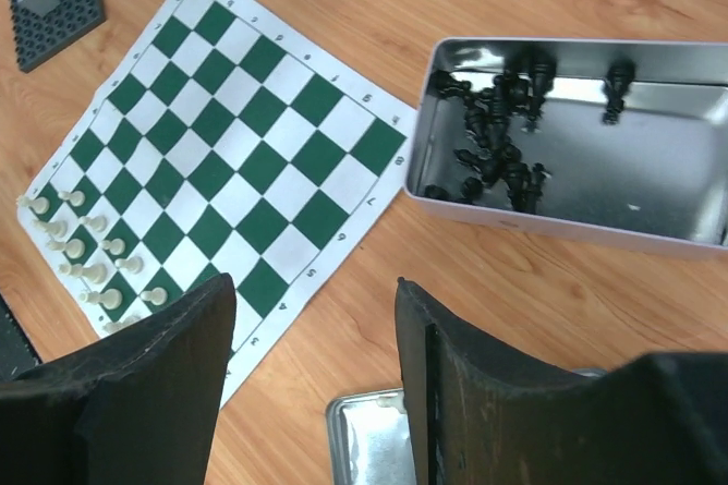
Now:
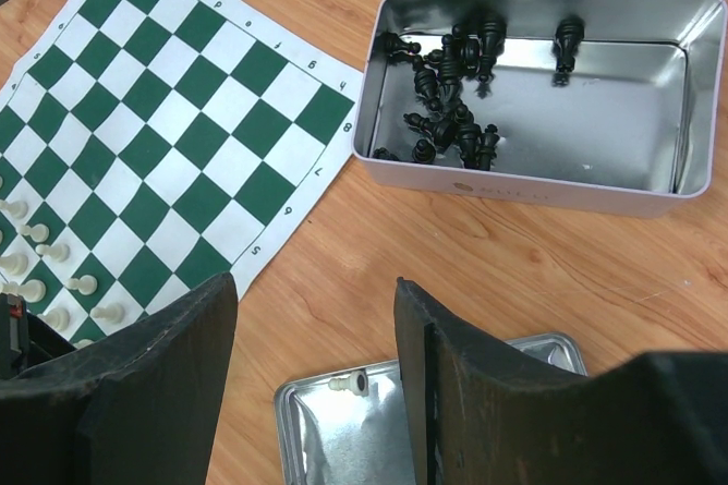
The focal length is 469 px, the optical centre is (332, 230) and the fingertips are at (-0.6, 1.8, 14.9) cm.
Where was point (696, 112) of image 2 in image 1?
out of view
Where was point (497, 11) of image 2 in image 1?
[547, 52]
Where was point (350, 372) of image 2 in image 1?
[396, 392]
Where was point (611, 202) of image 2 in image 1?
[655, 247]
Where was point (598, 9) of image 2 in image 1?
[650, 54]
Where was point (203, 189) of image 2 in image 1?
[263, 212]
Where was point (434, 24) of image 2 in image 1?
[485, 61]
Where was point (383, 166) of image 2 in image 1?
[431, 204]
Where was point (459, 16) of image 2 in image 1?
[510, 56]
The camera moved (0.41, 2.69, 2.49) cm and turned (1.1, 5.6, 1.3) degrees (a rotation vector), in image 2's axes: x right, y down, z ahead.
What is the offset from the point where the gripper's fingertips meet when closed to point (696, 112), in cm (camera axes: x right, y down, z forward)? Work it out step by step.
In image 1: out of view, so can't triangulate
Estimated depth: about 25.9 cm
Right of the camera: about 20.4 cm
Down from the camera: about -6.6 cm
From the fingertips = (right, down, depth) - fingertips = (20.4, -6.6, 25.9) - (-0.6, 1.8, 14.9) = (21.0, -8.4, 11.0) cm
If I closed now, would that point be between the fingertips? no
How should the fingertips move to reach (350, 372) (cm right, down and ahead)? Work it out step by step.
In image 1: (396, 392)
Lens distortion: small
Corrected for the turn = (396, 392) rotated by (-1.1, -5.6, -1.3) degrees = (354, 400)
Parallax in y = 400 - 372 = 28 px
Pixels from centre = 400 - 230 = 170 px
Depth = (focal length * move down - pixels from centre * move ahead) / parallax = (469 * 2.69 - 170 * 2.49) / 28 = (1261.61 - 423.3) / 28 = 838.31 / 28 = 29.9 cm
Right of the camera = (x - centre x) * depth / focal length = (350 - 332) * 29.9 / 469 = 1.1 cm
Down from the camera = (y - centre y) * depth / focal length = (372 - 230) * 29.9 / 469 = 9.1 cm
From the fingertips = (right, down, depth) - fingertips = (1.1, 9.1, 29.9) - (-0.6, 1.8, 14.9) = (1.7, 7.3, 15.0) cm
If I closed now, would that point be between the fingertips? no
